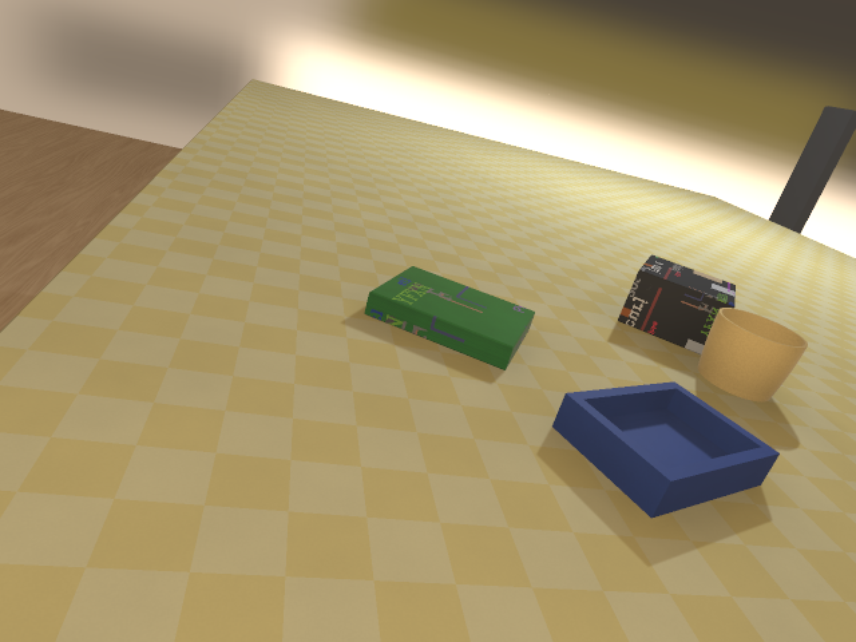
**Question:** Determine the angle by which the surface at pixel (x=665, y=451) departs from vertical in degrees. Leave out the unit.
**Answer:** 90

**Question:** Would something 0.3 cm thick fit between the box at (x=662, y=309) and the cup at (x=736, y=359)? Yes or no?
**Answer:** Yes

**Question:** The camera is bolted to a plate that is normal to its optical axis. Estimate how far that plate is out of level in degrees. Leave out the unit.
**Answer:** 67

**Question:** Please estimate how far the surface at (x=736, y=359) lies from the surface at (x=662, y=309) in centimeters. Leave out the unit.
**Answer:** 7.3

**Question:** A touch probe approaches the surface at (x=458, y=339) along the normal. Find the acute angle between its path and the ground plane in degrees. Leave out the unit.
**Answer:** 0

